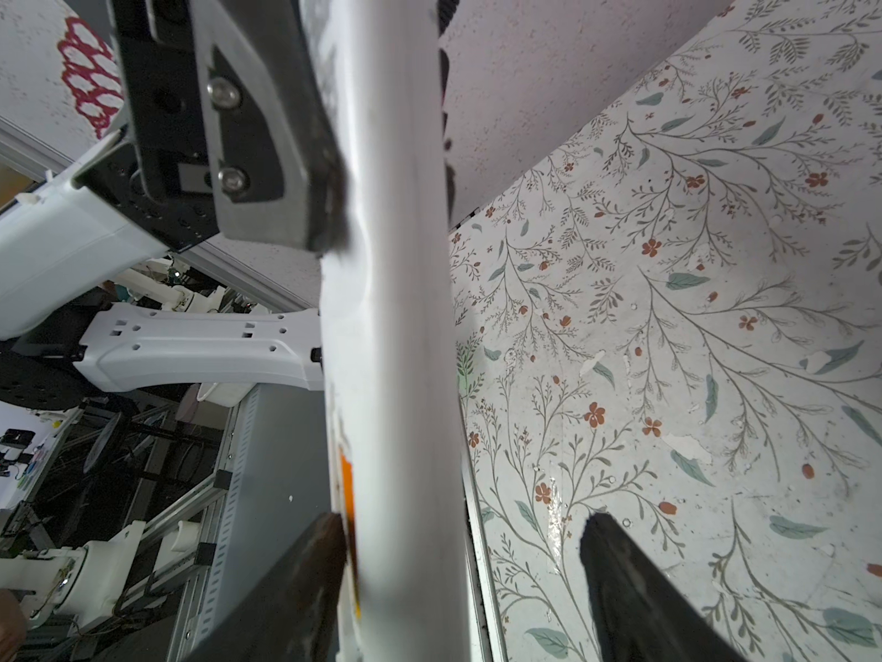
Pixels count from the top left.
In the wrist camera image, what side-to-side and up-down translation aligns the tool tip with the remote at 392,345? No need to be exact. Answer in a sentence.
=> The planar move that aligns the end effector with the remote at 392,345 is 1 cm to the left and 5 cm up.
